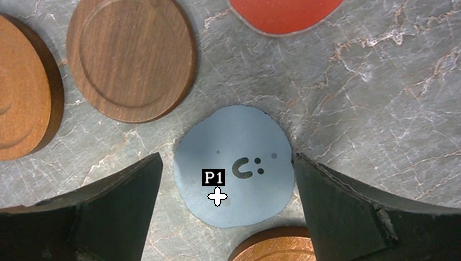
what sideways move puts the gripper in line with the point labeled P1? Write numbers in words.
Seven millimetres to the left.
